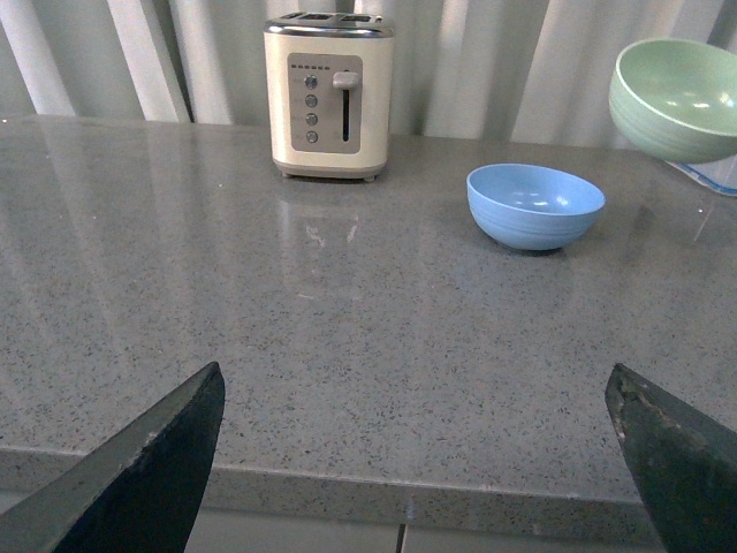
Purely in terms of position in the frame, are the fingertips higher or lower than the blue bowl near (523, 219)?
Lower

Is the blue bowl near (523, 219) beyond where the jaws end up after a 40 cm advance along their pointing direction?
No

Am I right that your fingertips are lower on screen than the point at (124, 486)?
No

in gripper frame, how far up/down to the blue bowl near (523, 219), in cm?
down: 8.6

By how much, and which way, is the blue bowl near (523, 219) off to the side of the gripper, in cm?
right: 13.0

